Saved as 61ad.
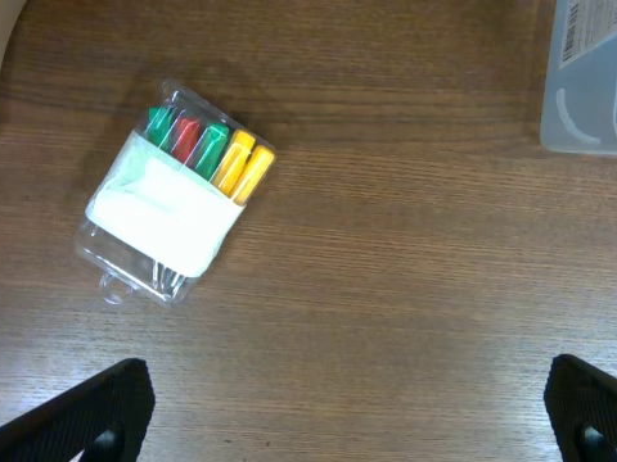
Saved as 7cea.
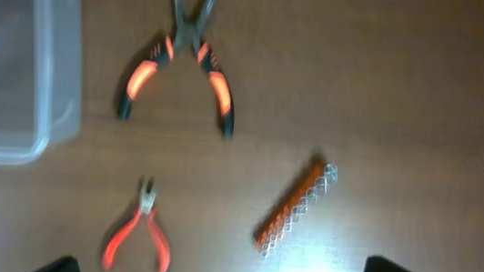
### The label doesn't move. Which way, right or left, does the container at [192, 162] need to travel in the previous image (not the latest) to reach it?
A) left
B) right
B) right

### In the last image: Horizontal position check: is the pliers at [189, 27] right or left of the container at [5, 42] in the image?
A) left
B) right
B) right

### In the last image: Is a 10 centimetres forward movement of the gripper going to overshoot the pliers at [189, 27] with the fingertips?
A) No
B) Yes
A) No

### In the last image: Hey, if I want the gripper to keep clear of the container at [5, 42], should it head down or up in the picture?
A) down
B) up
A) down

